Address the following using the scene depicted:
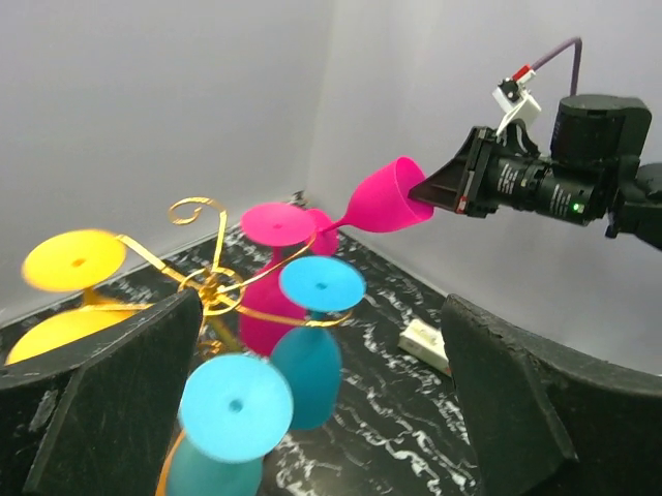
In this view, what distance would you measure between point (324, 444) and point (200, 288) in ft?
1.194

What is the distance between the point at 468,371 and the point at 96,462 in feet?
0.321

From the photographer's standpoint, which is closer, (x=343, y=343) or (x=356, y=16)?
(x=343, y=343)

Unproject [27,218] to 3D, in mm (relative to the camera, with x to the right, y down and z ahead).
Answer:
(-474, -52, 640)

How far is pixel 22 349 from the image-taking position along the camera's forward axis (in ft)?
0.856

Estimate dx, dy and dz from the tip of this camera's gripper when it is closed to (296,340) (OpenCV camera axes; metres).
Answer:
(-0.025, 0.069, 0.245)

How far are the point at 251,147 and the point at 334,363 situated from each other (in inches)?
25.77

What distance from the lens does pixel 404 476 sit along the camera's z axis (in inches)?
22.58

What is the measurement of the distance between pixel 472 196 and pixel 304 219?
0.608 feet

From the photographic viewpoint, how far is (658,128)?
0.574 m

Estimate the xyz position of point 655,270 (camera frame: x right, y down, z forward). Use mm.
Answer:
(542, 32, 653)

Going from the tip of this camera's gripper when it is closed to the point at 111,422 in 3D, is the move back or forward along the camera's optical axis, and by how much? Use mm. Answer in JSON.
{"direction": "back", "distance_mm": 60}

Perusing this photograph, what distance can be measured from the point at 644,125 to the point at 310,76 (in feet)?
2.426

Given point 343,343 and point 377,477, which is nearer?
point 377,477

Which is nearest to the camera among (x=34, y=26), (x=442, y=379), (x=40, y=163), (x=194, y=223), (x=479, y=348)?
(x=479, y=348)

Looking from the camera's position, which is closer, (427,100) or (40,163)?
(40,163)

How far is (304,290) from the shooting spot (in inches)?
13.72

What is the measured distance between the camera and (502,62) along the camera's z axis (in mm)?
678

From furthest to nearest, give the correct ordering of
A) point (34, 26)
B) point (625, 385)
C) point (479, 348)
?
point (34, 26), point (479, 348), point (625, 385)

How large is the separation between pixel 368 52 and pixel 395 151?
8.46 inches

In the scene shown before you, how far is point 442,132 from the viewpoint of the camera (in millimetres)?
803

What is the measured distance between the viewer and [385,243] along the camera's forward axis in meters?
1.019

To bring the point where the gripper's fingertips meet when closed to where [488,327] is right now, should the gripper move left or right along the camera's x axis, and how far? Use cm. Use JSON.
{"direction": "right", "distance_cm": 4.6}

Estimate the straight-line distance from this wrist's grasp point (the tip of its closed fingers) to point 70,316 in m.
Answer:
0.228

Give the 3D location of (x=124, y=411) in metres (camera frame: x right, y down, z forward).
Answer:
(-0.047, 0.038, 0.094)

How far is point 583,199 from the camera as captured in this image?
377 mm

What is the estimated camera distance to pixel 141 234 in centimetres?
82.1
